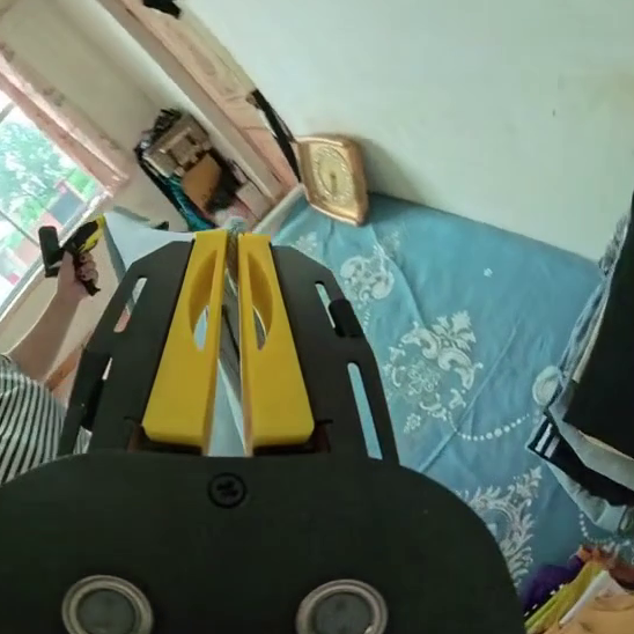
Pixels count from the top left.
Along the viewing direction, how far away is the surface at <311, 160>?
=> Roughly 1.531 metres.
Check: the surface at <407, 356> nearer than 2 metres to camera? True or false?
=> True.
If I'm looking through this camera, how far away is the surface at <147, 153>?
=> Its depth is about 2.515 metres.
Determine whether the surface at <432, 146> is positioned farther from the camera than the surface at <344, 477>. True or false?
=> True.
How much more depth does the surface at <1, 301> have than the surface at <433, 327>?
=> Approximately 2.163 metres.
